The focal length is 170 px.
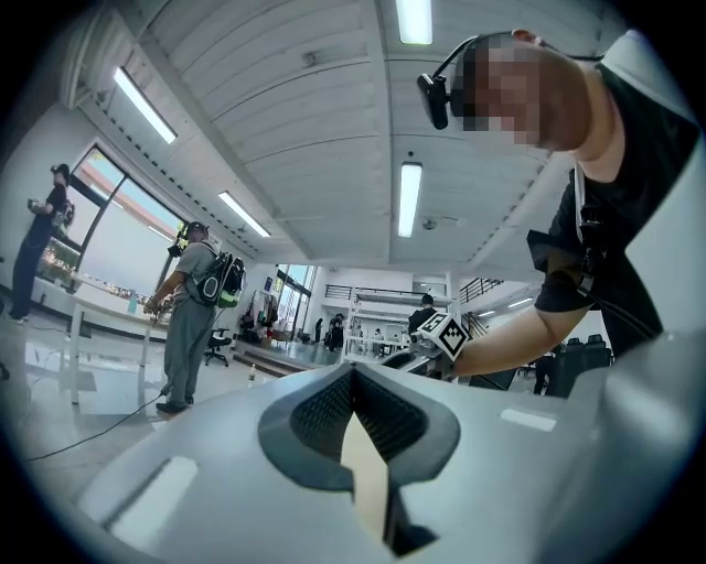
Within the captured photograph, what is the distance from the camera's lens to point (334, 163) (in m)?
1.78

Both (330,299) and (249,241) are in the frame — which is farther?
(330,299)

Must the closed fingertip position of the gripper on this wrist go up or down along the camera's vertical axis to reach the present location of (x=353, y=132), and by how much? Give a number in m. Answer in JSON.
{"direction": "up", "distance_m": 1.583}

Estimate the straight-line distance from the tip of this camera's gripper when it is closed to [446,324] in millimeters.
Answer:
245

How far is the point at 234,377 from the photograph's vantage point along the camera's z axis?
2.11 m

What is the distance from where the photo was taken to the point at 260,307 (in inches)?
179.37

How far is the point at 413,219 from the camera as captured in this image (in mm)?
2013

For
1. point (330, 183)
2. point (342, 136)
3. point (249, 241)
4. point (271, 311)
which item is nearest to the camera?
point (342, 136)

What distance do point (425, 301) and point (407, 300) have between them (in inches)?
30.15

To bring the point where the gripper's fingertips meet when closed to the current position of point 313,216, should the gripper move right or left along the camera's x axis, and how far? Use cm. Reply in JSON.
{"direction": "left", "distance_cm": 67.3}

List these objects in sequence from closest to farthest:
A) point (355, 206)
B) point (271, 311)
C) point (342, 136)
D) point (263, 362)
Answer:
point (342, 136) < point (355, 206) < point (263, 362) < point (271, 311)

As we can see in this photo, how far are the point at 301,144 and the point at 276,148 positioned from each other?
1.127 ft

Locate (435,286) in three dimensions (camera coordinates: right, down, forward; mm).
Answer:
(2915, 223, 5477)

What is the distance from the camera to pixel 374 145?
58.69 inches

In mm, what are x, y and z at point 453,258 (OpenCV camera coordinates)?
(2281, -501, 3374)

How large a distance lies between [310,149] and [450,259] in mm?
3444

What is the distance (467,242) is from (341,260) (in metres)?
2.76

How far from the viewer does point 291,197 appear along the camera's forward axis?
241.1cm

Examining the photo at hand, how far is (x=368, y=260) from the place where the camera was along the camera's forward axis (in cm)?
386.9

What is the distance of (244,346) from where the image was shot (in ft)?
12.23

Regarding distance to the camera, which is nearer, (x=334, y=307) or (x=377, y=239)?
(x=377, y=239)

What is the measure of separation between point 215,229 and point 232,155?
2388mm

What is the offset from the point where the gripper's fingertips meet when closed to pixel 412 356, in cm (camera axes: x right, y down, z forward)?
(11.1, 9.7, 19.2)

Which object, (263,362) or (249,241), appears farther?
(249,241)

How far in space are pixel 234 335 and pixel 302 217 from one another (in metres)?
3.73

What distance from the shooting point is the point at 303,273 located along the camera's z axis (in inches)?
207.74

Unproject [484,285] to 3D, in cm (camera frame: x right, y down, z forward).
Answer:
(555.4, 22.1, 589.0)
